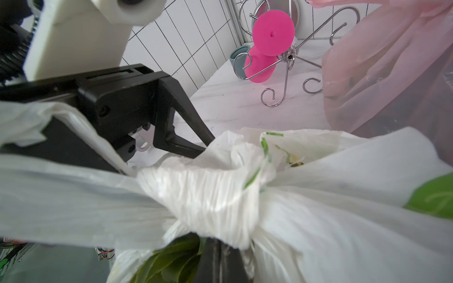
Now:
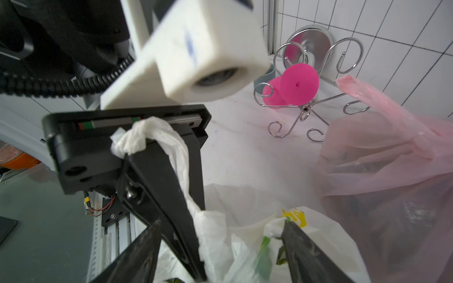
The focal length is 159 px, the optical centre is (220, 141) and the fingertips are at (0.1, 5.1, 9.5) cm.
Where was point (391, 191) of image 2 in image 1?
[423, 76]
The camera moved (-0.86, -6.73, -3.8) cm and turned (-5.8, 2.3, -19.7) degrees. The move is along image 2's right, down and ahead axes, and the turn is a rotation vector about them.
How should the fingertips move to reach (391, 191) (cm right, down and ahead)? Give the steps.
Same point in image 1: (423, 76)
Lens distortion: small, but non-square pixels can throw off triangulation
Depth ≈ 20.9 cm
Right of the camera ≈ 22.6 cm
Down from the camera ≈ 6.2 cm
From the fingertips = (right, down, depth) - fingertips = (22.6, 6.2, 20.9) - (0.1, 5.1, 9.5) = (22.5, 1.1, 11.4) cm
Would the fingertips close on that exact spot? no
